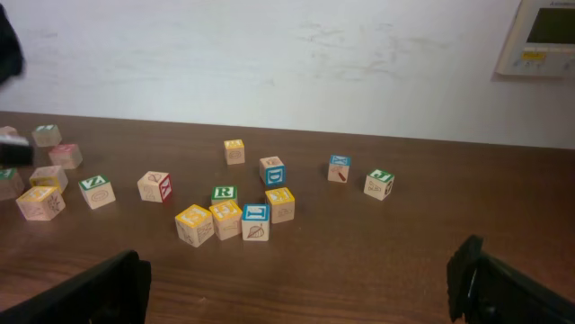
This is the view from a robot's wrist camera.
How far is the blue-faced cube at pixel (x=256, y=211) laterally from where the fingertips are, in millimeters? Reply in plain English.
Answer: Roughly 34 mm to the left for the blue-faced cube at pixel (x=256, y=211).
What is the forward (approach-axis) distance from the jaw tips to the blue-faced cube at pixel (x=256, y=211), in millimeters? Tell me briefly.
Answer: About 213 mm along the axis.
Depth to the yellow block at pixel (x=280, y=196), please. (in millimeters) Answer in a sentence.
Answer: That's 369 mm.
Sideways, where's the yellow block at pixel (x=280, y=196) compared to the fingertips, in millimeters? Answer in a sentence.
Answer: I'd say 7 mm to the left.
